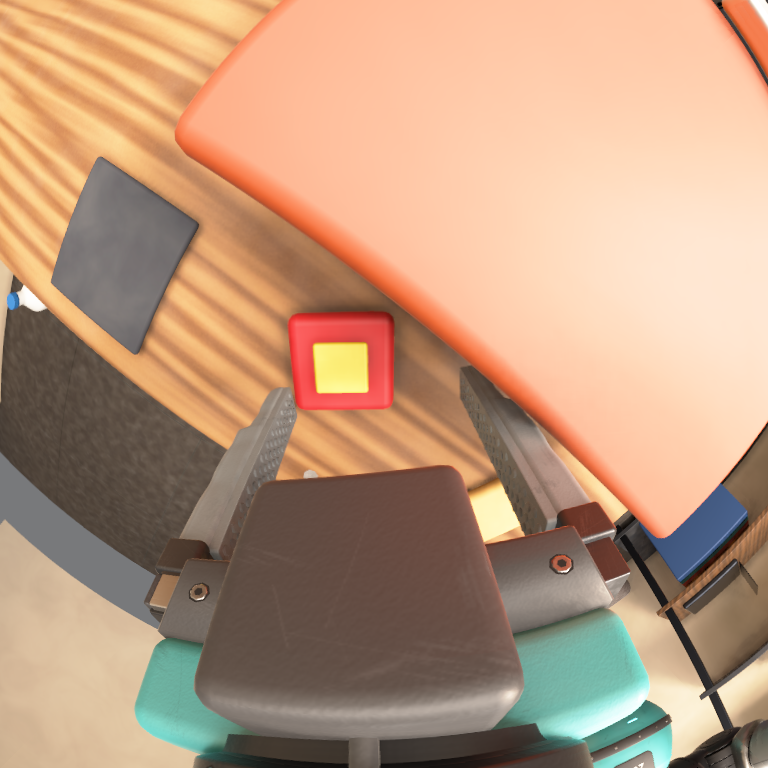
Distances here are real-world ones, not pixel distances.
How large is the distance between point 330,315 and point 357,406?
56 millimetres

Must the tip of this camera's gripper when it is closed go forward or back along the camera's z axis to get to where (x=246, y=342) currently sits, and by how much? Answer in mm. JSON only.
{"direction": "forward", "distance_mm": 32}

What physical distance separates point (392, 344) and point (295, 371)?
57 millimetres

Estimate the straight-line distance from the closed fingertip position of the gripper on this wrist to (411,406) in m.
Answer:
0.059

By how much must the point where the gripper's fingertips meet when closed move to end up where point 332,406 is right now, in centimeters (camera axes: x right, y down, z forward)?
(-2.7, 0.9, 3.7)

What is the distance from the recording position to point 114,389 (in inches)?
39.36

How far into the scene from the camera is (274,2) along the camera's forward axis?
0.110m

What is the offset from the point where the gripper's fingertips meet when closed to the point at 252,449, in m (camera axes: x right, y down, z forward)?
(-0.043, 0.019, -0.051)

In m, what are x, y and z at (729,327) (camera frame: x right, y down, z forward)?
(0.133, -0.022, 0.087)

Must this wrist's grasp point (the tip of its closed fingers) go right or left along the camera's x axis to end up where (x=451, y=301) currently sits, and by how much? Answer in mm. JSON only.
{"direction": "right", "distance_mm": 20}

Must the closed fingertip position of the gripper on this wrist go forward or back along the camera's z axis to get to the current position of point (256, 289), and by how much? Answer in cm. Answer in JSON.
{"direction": "forward", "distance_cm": 1.9}

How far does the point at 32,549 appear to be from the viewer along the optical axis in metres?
1.451

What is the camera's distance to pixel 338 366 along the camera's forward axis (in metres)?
0.191

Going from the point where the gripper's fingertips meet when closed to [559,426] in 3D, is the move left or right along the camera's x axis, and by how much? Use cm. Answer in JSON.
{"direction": "right", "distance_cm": 5.9}

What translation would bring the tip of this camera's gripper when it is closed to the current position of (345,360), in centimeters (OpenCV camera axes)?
(-1.7, -1.7, 2.1)

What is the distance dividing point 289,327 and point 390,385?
0.066 m

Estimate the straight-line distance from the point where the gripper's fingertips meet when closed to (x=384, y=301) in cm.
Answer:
5.7

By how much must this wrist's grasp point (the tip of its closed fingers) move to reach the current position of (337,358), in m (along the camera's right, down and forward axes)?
(-0.021, -0.018, 0.020)

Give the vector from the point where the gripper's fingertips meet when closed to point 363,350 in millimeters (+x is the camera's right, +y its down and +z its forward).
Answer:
(-7, -22, 19)

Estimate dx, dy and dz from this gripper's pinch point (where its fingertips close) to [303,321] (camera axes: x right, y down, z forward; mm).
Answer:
(-40, -38, 16)
